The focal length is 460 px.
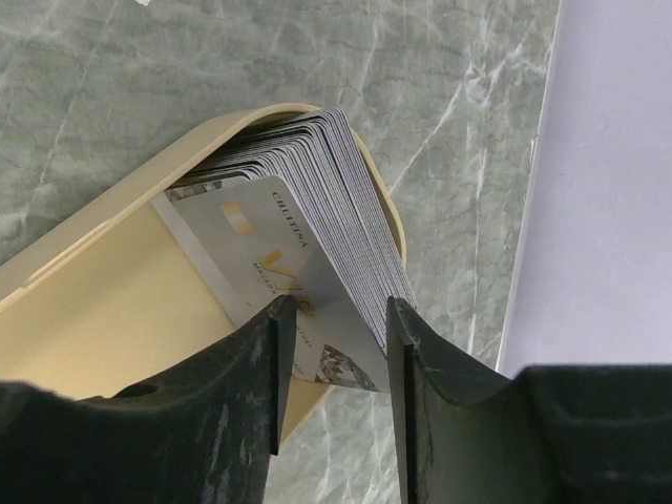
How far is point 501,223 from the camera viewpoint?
310mm

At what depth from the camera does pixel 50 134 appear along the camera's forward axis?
0.477ft

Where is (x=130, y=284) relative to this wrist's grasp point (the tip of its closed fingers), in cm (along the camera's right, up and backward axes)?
(-7.4, 0.7, -1.5)

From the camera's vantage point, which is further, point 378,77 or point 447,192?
point 447,192

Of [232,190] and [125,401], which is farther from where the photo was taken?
[232,190]

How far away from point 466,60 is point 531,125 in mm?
84

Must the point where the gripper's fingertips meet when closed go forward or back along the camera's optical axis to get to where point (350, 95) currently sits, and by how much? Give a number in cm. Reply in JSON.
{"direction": "forward", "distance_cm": 6.4}

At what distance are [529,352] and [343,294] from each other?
0.28 meters

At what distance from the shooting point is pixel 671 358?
295mm

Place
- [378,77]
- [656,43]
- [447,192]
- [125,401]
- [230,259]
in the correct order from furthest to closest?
[656,43] > [447,192] > [378,77] > [230,259] > [125,401]

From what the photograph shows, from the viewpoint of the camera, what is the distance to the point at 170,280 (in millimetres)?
173

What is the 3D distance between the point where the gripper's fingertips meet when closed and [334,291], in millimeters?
6

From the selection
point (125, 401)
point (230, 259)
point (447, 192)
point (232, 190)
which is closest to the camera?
point (125, 401)

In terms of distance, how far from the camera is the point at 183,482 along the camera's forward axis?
61mm

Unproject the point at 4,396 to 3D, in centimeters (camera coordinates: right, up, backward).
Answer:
(-2.5, -1.1, -3.5)

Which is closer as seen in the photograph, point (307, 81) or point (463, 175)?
point (307, 81)

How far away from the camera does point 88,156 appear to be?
0.15 metres

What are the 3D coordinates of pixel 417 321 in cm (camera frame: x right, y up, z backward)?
(2.0, -1.7, -11.3)

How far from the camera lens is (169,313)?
0.17m

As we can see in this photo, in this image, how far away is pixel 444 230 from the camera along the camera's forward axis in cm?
27.3

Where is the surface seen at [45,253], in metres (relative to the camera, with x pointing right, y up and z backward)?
(-0.076, 0.000, -0.123)

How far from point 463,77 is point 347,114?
0.297 ft

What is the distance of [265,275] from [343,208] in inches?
1.48

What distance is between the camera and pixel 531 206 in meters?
0.36

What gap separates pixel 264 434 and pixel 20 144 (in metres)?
0.11

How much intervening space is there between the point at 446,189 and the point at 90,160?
0.19 metres

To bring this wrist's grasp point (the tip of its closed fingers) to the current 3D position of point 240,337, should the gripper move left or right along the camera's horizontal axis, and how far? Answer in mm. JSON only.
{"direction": "left", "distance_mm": 23}
